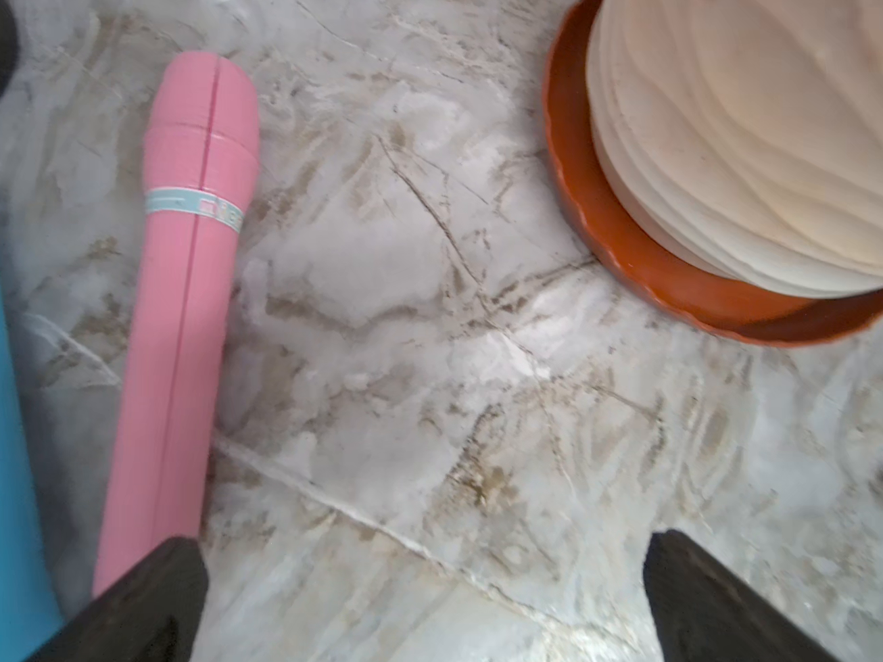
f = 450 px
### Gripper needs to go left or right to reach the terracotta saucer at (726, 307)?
Right.

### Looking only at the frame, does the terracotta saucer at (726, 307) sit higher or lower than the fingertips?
Higher.

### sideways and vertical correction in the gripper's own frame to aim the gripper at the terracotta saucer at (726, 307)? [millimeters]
Right: 154 millimeters, then down: 20 millimeters.

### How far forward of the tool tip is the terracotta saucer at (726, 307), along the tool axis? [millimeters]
Approx. 144 millimeters.

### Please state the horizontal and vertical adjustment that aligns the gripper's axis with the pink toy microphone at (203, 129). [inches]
Left: 3.5 inches, then up: 2.5 inches.

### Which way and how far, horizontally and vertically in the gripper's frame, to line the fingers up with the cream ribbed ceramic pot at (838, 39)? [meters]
Right: 0.107 meters, then up: 0.091 meters.

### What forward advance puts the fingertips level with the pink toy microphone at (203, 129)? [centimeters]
Approx. 12.9 centimeters.

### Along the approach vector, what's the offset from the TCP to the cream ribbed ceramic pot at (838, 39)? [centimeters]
Approx. 7.2 centimeters.

